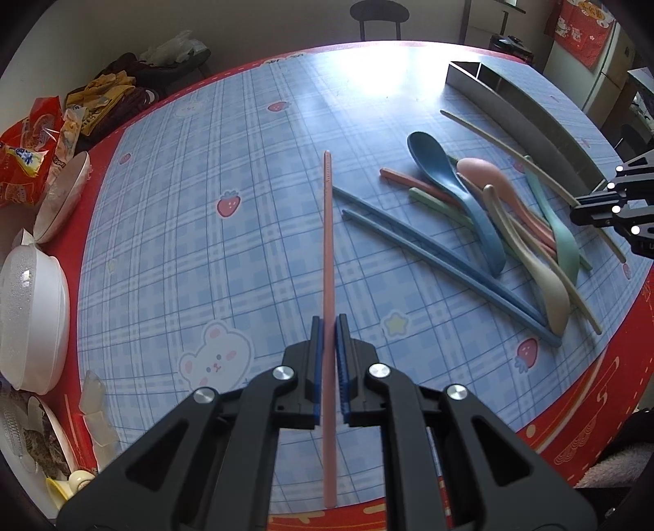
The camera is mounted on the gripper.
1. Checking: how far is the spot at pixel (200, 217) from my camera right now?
0.218 meters
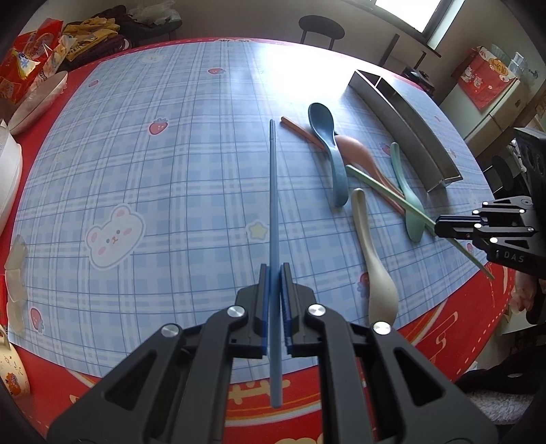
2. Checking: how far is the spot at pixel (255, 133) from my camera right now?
0.232 meters
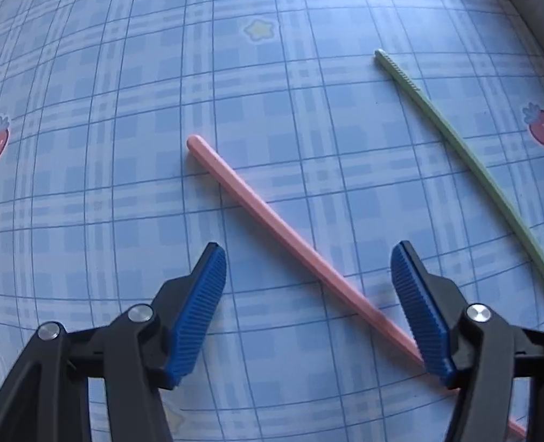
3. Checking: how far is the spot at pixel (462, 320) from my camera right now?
0.073 meters
